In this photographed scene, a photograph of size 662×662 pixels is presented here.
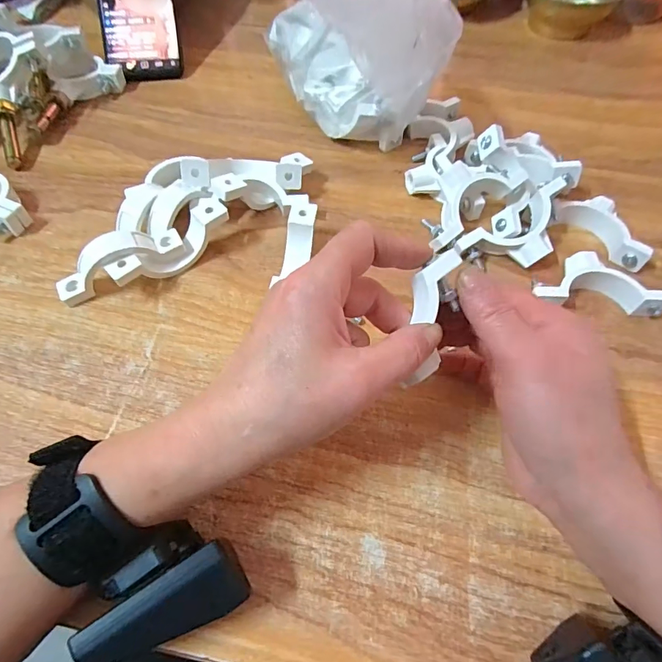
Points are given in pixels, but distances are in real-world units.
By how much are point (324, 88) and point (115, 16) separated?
0.773 ft

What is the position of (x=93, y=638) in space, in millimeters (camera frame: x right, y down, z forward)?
(-95, 123, 158)

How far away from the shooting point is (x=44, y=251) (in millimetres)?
316

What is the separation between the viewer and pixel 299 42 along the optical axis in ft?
1.32

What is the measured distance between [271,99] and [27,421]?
364mm

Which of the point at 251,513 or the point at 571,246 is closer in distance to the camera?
the point at 251,513

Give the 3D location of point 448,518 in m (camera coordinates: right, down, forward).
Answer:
(0.061, 0.100, 0.228)

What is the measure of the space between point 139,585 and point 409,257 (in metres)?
0.18

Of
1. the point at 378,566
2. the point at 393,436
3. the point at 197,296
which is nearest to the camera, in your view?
the point at 378,566

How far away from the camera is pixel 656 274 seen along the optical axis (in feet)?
1.11

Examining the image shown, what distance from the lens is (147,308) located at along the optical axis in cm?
29.2

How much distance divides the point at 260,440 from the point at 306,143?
0.32 metres

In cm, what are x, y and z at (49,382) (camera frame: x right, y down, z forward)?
(-17.7, 3.3, 25.7)

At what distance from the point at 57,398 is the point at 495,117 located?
1.475 feet

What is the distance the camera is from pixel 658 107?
472mm

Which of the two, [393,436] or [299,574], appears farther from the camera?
[393,436]

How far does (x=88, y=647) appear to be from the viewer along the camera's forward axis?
0.517ft

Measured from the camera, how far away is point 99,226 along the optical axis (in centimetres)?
33.2

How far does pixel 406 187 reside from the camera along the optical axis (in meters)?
0.37

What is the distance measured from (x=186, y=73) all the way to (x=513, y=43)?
0.36 meters

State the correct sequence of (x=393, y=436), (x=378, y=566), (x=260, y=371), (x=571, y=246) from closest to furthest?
(x=260, y=371), (x=378, y=566), (x=393, y=436), (x=571, y=246)

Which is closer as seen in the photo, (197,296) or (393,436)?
(393,436)

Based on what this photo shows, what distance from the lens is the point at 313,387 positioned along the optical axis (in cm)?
16.5
